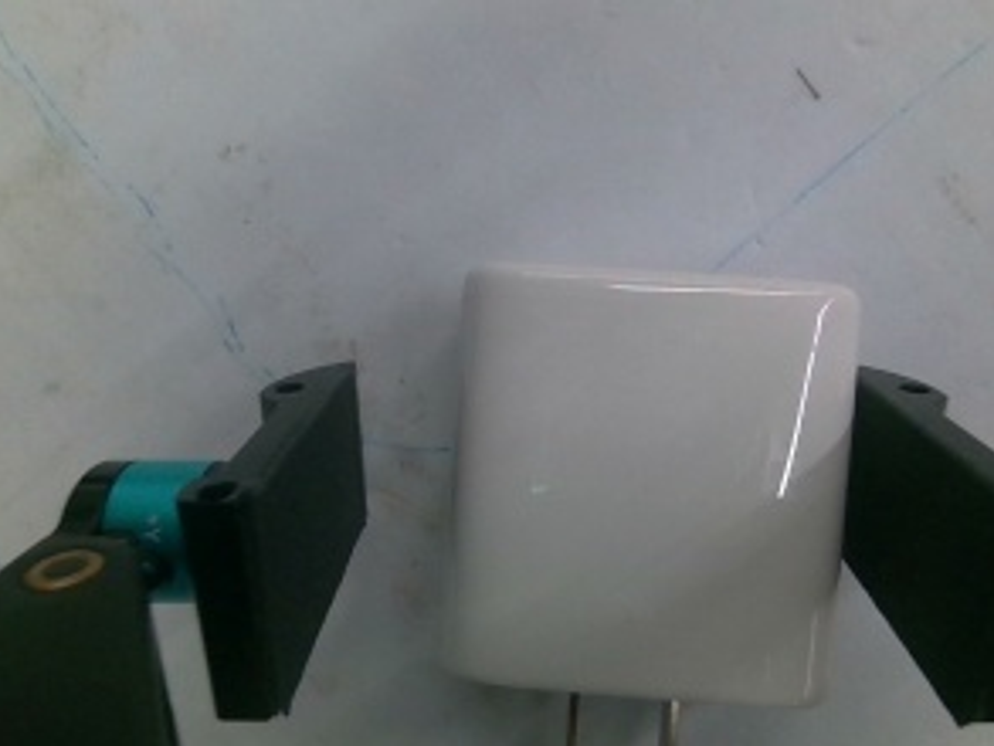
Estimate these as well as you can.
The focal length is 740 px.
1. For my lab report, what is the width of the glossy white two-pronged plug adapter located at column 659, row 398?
Looks like 4 cm.
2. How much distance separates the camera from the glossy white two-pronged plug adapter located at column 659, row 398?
It's 8 cm away.
